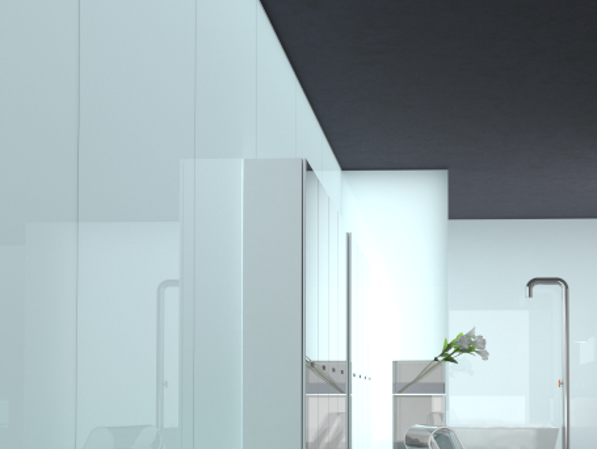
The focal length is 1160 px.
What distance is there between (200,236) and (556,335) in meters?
11.9

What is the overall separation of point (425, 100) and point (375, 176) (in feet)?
10.6

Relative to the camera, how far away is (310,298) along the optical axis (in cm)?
748

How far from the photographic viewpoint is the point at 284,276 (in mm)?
7297

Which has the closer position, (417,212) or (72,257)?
(72,257)

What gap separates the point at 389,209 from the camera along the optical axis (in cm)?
1382

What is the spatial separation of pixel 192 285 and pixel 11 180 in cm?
241

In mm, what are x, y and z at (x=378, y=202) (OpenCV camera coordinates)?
(950, -253, 13856)

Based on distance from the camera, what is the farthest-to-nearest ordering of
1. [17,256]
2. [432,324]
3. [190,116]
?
[432,324], [190,116], [17,256]

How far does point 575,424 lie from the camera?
664 inches

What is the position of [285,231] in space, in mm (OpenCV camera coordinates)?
(-79, 49, 7335)

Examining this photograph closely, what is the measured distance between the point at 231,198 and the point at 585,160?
23.7ft

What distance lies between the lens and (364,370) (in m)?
11.9

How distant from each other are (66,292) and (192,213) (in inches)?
78.2

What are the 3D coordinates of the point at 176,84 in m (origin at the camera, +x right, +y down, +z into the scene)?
(-0.57, -0.65, 5.72)

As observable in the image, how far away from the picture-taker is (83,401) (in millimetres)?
4166

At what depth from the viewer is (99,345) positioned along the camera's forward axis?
4373 mm

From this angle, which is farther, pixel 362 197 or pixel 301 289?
pixel 362 197

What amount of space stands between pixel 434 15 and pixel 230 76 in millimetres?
2004

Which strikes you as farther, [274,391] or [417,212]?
[417,212]

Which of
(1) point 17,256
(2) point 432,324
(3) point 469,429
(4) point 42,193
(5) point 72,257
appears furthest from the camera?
(3) point 469,429

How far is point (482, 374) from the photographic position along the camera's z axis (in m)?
17.2

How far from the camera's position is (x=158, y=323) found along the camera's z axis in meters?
5.24
